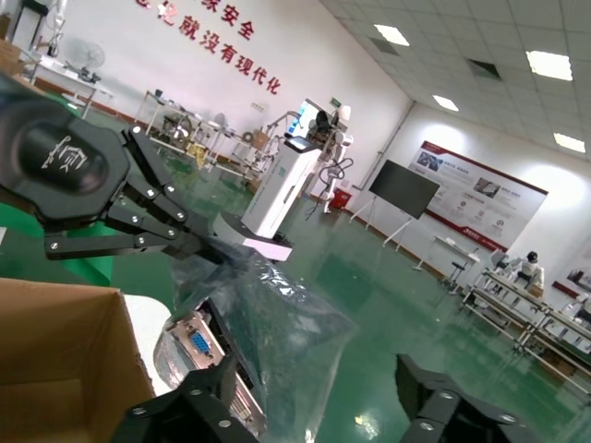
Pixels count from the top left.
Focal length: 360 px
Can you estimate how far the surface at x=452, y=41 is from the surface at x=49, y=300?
647 cm

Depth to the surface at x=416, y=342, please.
353 cm

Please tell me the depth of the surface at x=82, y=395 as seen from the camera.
51 cm

